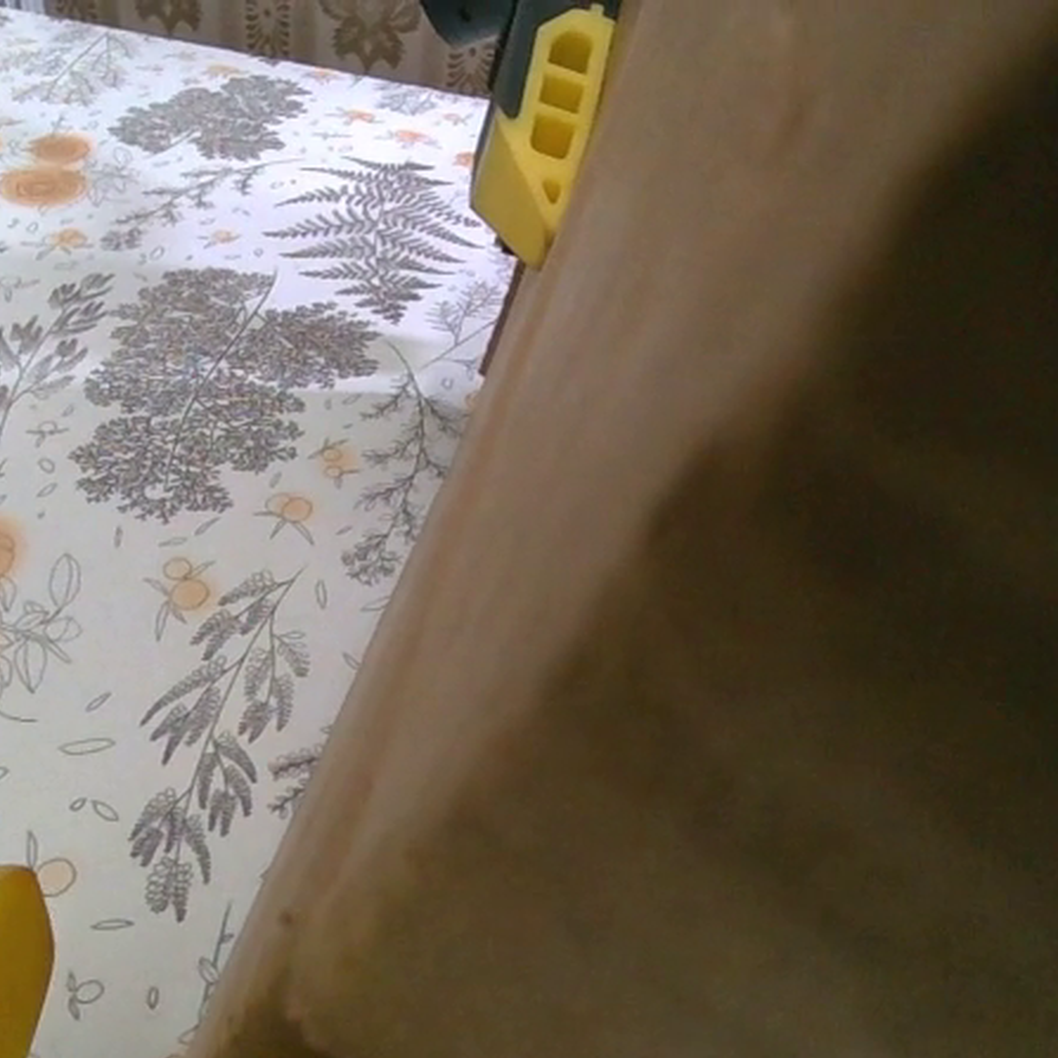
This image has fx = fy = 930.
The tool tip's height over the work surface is 120 mm.
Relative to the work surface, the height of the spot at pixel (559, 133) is 118 mm.
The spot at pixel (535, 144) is 115 mm above the work surface.
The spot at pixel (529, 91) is 126 mm above the work surface.
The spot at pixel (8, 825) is 0 mm above the work surface.
